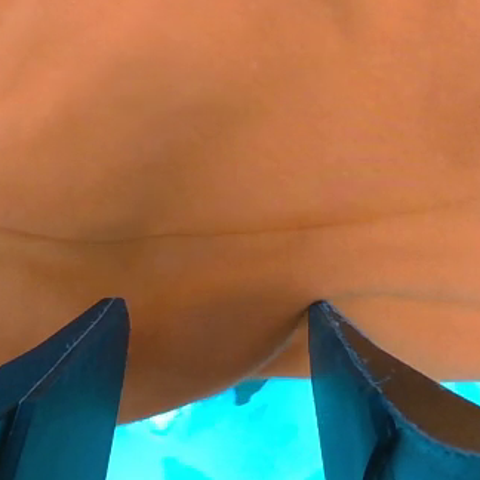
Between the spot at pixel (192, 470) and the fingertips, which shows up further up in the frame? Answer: The fingertips
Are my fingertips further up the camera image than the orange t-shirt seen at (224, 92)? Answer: No
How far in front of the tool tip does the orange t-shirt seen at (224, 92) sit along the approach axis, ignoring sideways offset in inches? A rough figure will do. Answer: Roughly 2 in
